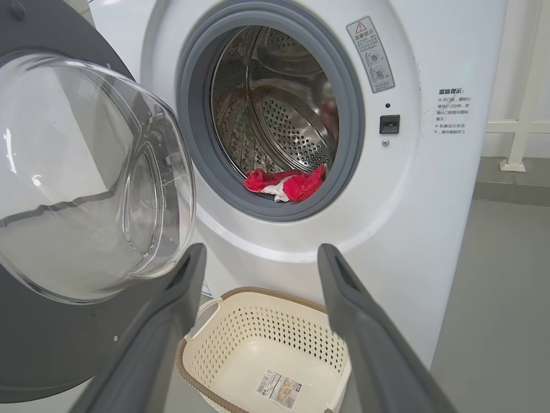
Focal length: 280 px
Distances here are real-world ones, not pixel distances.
The distance from the spot at pixel (429, 260) to the spot at pixel (166, 26) is 54 cm.
Behind the spot at pixel (145, 324), at a greater camera distance, sits the spot at pixel (327, 36), by 29 cm.
Measured in 3D, the distance from the spot at pixel (90, 152) to the spot at pixel (145, 324) is 30 cm.
Measured from the camera, the spot at pixel (118, 194) is 32 cm away.
The straight-line distance between the spot at pixel (327, 36) and the spot at pixel (118, 194) is 31 cm.
